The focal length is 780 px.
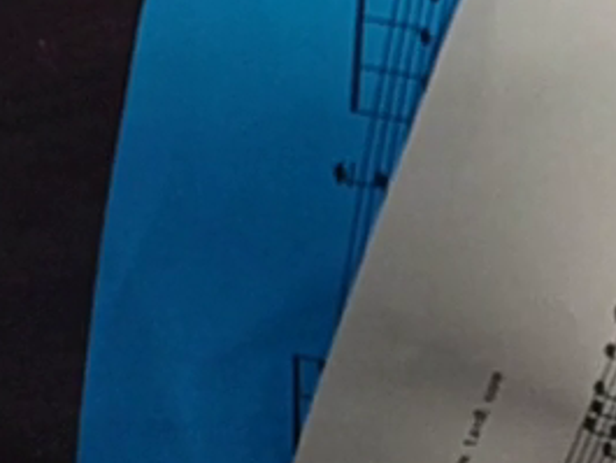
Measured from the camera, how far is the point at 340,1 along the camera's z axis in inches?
4.08

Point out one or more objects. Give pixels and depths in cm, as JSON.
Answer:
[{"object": "blue page", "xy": [282, 70], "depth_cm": 10.6}]

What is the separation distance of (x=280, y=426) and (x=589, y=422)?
46 mm

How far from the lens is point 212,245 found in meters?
0.11

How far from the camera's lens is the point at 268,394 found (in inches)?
4.49

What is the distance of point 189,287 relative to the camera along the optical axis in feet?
0.37

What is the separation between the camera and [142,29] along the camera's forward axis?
0.11 meters

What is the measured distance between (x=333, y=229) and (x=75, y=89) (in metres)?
0.04

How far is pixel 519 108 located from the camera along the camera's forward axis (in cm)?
10.2

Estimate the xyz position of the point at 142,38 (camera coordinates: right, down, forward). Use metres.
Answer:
(-0.024, -0.027, 0.109)

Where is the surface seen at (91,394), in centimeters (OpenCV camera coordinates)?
(-3.4, 2.5, 11.7)

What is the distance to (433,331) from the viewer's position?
10.9 cm

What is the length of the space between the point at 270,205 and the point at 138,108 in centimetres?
2.4

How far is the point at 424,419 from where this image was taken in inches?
4.37

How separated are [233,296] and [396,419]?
0.03 metres
